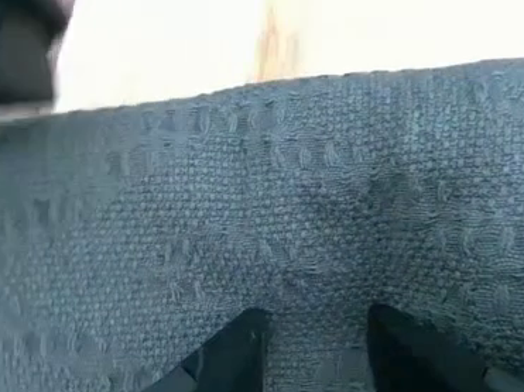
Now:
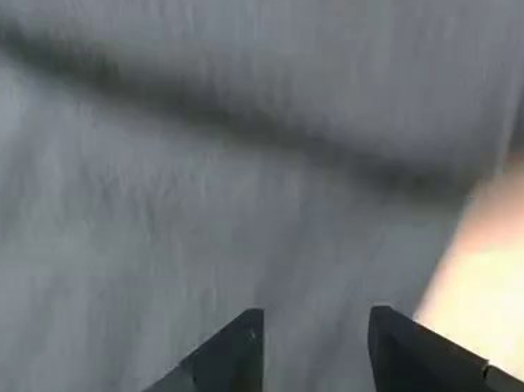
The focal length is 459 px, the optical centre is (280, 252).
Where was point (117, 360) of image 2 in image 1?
out of view
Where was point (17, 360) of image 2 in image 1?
out of view
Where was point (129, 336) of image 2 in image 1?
out of view
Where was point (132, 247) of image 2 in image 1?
out of view
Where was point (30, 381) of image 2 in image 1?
out of view
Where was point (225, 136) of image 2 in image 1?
hidden
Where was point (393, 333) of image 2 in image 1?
on the gripper
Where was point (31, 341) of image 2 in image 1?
out of view
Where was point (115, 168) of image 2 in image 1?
out of view
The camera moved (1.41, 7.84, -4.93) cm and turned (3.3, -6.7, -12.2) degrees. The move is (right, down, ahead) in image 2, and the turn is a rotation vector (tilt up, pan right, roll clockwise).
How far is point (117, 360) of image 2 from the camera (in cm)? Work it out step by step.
In image 1: out of view, so can't triangulate
Depth ≈ 14.6 cm
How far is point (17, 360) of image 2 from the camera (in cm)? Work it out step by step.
In image 1: out of view, so can't triangulate
Depth ≈ 15.1 cm
